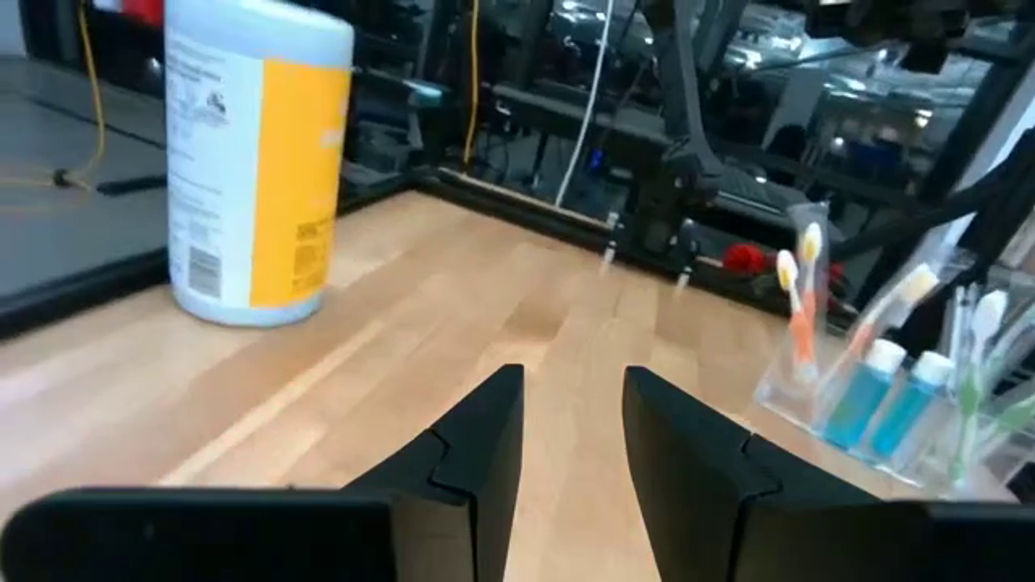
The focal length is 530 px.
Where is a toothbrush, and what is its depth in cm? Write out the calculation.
Location: (799, 333)
Edges: (787, 251), (808, 382)
Apparent size = √((808 - 787)² + (382 - 251)²) = 133 px
Actual size ≈ 12.0 cm
Depth = focal length × actual size / apparent size = 530 × 12.0 / 133 = 47.8 cm
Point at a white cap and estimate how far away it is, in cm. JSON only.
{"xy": [885, 356], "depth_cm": 42.0}
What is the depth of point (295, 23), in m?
0.301
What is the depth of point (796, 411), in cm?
47.3
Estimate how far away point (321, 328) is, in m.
0.399
